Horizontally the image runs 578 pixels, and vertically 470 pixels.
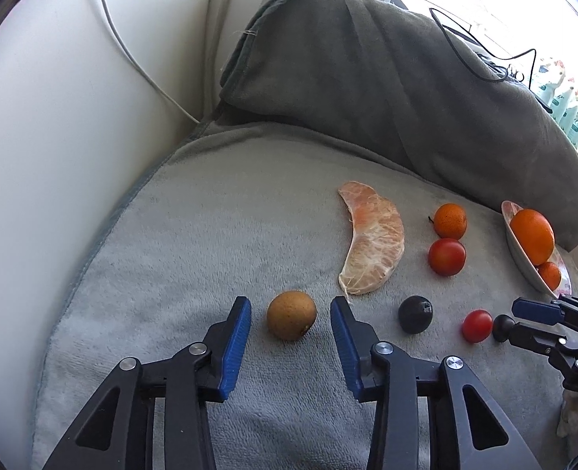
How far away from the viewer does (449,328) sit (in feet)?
0.45

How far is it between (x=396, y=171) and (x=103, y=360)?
1.074 feet

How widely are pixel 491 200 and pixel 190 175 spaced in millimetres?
401

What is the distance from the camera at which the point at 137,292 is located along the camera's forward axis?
0.12m

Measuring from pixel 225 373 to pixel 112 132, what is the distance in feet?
0.58

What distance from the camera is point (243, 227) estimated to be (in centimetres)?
16.8

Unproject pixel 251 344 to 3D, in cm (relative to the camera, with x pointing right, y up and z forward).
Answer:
(-1.9, -5.6, 11.4)

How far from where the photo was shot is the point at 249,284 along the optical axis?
13.9cm

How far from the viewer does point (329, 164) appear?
0.25 m

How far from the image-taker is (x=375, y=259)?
0.15 meters

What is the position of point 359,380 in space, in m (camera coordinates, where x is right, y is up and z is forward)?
(0.023, -0.047, 0.065)

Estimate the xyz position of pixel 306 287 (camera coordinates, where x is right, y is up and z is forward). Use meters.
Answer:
(0.011, -0.032, 0.144)

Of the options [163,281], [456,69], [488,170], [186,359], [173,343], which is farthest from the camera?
[488,170]

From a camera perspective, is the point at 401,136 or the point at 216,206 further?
the point at 401,136

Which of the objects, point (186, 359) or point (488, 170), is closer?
point (186, 359)

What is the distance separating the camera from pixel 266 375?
10.3 cm

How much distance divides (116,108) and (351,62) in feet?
0.74

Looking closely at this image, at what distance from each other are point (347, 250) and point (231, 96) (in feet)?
0.65

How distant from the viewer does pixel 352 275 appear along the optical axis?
14.8 centimetres

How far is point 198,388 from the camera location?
60mm

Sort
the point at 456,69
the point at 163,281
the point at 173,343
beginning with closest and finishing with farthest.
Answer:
the point at 173,343, the point at 163,281, the point at 456,69

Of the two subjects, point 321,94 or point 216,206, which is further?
point 321,94

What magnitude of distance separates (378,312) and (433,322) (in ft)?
0.15
